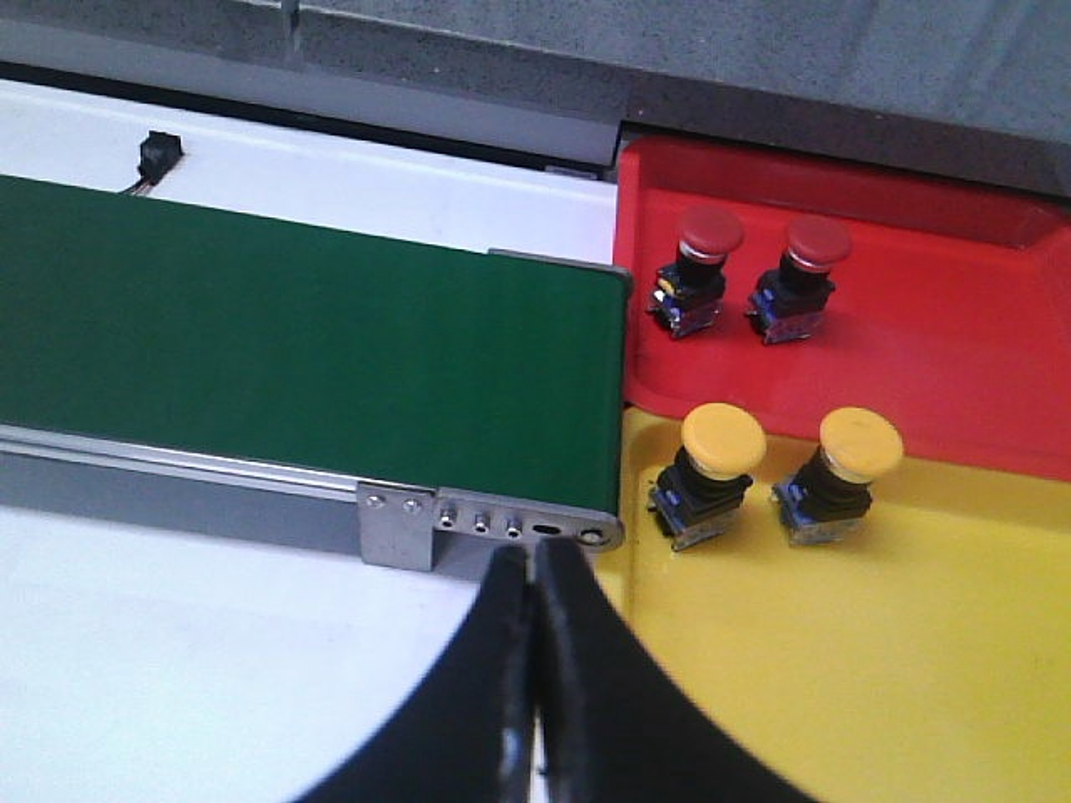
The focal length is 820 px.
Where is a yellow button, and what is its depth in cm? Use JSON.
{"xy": [723, 435], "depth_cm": 36.4}
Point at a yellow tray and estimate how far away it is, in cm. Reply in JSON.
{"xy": [891, 664], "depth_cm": 38.2}
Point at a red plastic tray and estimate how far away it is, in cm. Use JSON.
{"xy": [942, 335], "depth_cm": 53.0}
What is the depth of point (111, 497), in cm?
40.1
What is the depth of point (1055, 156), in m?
0.532
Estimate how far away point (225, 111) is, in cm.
60.5
